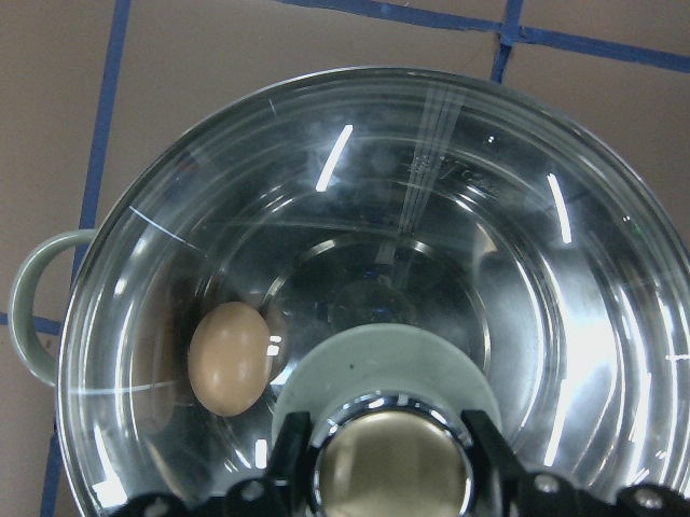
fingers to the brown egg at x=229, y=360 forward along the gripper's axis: 9.0 centimetres.
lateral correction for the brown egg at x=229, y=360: Left.
